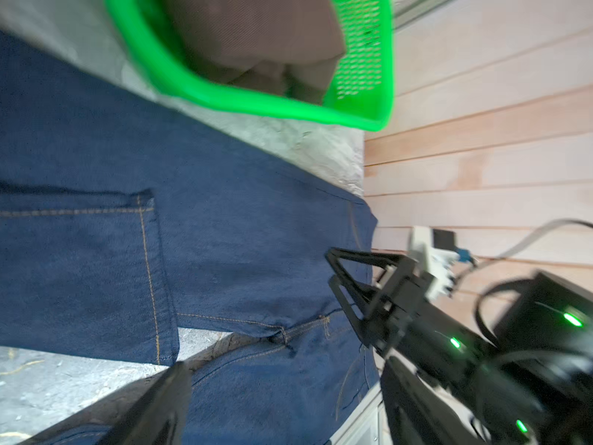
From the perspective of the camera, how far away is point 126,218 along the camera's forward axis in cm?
21.8

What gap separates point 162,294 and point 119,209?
3.32 inches

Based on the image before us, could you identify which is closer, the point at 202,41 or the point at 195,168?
the point at 202,41

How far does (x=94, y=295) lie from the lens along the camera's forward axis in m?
0.201

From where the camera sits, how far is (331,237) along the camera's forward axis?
44.6cm

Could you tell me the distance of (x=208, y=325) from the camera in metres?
0.270

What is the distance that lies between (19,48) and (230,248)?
22.5cm

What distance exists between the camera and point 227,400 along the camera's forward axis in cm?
28.2

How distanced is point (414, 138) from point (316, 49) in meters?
0.343

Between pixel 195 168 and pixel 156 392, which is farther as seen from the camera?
pixel 195 168

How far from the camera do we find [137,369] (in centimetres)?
22.9

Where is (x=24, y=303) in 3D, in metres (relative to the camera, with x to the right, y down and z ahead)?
(-0.200, 0.055, 0.172)

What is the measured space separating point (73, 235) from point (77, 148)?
66 mm

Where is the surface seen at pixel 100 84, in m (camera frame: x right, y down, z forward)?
(-0.165, -0.108, 0.206)

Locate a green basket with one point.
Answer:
[244,104]

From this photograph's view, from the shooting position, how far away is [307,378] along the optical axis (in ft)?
1.230

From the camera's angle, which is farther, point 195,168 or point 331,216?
point 331,216

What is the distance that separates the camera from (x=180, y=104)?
0.253 metres
